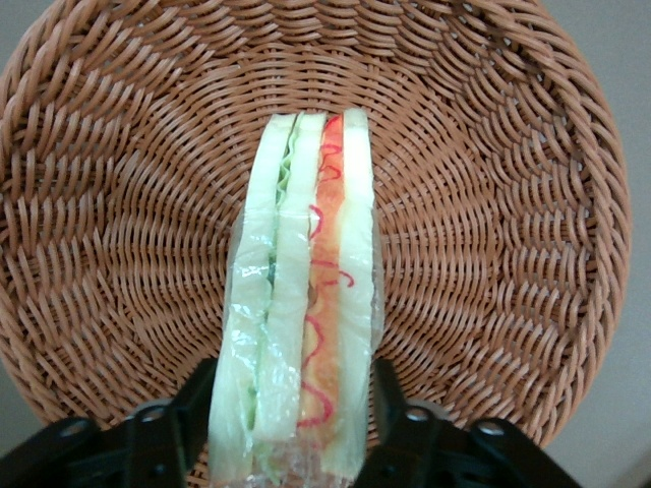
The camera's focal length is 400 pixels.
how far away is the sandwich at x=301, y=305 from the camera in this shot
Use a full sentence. The sandwich at x=301, y=305 lies at roughly 12.9 centimeters from the camera.
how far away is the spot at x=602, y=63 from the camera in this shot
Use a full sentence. The spot at x=602, y=63 lies at roughly 20.9 centimeters from the camera.
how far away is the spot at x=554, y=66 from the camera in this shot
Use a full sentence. The spot at x=554, y=66 lies at roughly 15.2 centimeters from the camera.
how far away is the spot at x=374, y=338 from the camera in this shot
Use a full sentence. The spot at x=374, y=338 lies at roughly 13.0 centimeters from the camera.
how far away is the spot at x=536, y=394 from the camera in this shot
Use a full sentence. The spot at x=536, y=394 lies at roughly 18.8 centimeters from the camera.
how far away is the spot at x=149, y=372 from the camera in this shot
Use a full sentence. The spot at x=149, y=372 lies at roughly 23.0 centimeters from the camera.
